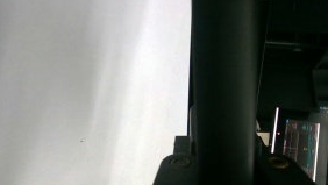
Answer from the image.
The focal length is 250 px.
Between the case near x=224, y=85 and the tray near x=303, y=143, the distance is 166.9 centimeters.
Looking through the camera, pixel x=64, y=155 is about 16.7 centimeters away.
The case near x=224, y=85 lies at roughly 4.9 centimeters from the camera.
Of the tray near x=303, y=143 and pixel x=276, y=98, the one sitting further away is pixel x=276, y=98.
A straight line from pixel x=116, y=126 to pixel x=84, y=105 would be 4.8 centimeters long.
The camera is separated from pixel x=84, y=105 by 18.1 centimeters.
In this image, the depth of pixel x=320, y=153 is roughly 142.4 centimeters.
